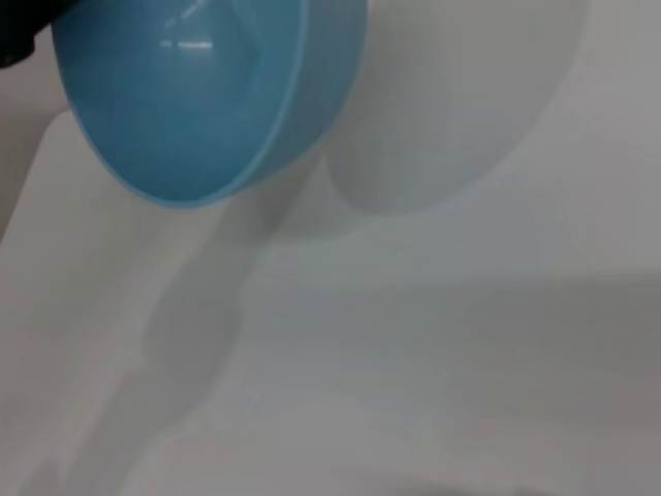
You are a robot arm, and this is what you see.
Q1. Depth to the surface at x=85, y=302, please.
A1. approximately 535 mm

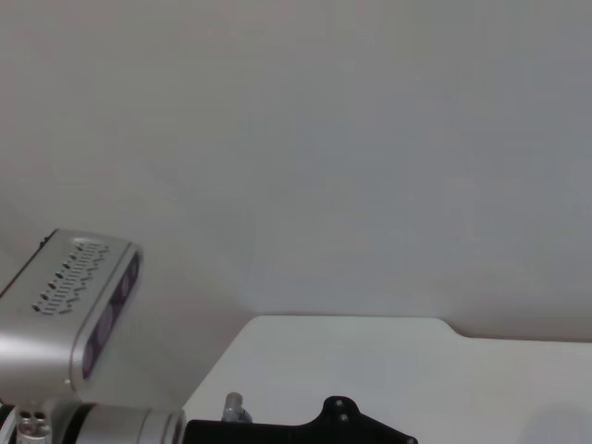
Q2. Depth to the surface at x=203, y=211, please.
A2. approximately 688 mm

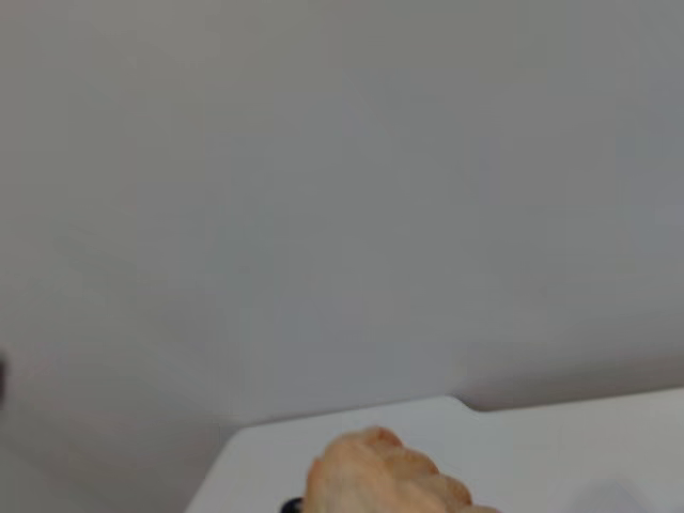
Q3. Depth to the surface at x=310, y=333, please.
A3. approximately 590 mm

